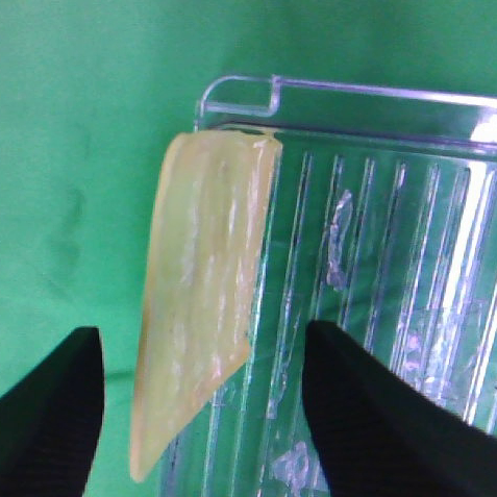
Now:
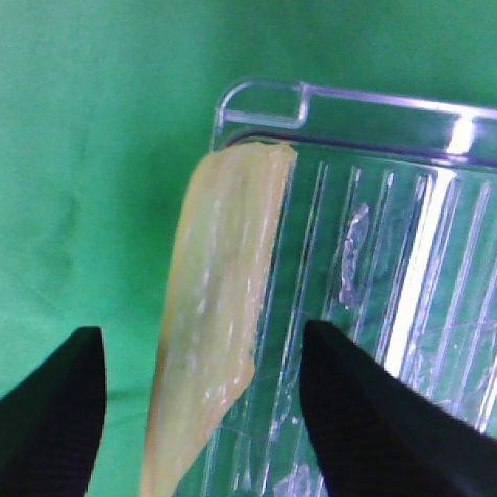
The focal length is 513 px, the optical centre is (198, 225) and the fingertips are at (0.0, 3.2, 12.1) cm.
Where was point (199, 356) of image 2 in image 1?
[188, 326]
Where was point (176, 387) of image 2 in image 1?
[163, 349]
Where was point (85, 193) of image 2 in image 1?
[91, 186]
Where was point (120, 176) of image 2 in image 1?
[122, 171]
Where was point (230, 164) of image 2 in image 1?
[208, 147]
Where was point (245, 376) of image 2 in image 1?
[240, 355]
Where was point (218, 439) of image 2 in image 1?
[218, 415]
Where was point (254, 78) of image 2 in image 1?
[234, 73]
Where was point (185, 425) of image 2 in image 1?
[176, 390]
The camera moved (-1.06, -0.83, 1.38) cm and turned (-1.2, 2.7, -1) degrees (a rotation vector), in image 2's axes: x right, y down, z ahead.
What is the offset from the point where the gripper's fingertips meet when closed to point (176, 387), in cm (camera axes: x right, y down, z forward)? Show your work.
Same point in image 1: (163, 349)
Lens distortion: small
Without the rotation = (163, 349) rotated by (1.2, -2.7, 1) degrees = (137, 337)
Disparity in y = 337 − 387 = -50 px
Pixels from centre = 337 − 225 = 112 px
Depth = (focal length × move down − pixels from centre × move ahead) ÷ disparity = (513 × (-0.83) − 112 × 1.38) ÷ (-50) = (-425.79 − 154.56) ÷ (-50) = -580.35 ÷ (-50) = 11.6 cm
Right of the camera = (x − centre x) × depth ÷ focal length = (176 − 198) × 11.6 ÷ 513 = -0.5 cm
Down from the camera = (y − centre y) × depth ÷ focal length = (387 − 225) × 11.6 ÷ 513 = 3.7 cm
Offset = (right, down, depth) − fingertips = (-0.5, 3.7, 11.6) − (0.0, 3.2, 12.1) = (-0.5, 0.5, -0.5) cm
Would closing now pinch that exact spot? yes
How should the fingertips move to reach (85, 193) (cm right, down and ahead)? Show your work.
Same point in image 1: (91, 186)
Lens distortion: small
Without the rotation = (91, 186) rotated by (1.2, -2.7, 1) degrees = (66, 173)
Disparity in y = 173 − 193 = -20 px
Pixels from centre = 173 − 225 = -52 px
Depth = (focal length × move down − pixels from centre × move ahead) ÷ disparity = (513 × (-0.83) − (-52) × 1.38) ÷ (-20) = (-425.79 − (-71.76)) ÷ (-20) = -354.03 ÷ (-20) = 17.7 cm
Right of the camera = (x − centre x) × depth ÷ focal length = (85 − 198) × 17.7 ÷ 513 = -3.9 cm
Down from the camera = (y − centre y) × depth ÷ focal length = (193 − 225) × 17.7 ÷ 513 = -1.1 cm
Offset = (right, down, depth) − fingertips = (-3.9, -1.1, 17.7) − (0.0, 3.2, 12.1) = (-3.9, -4.3, 5.6) cm
Would closing now pinch that exact spot? no
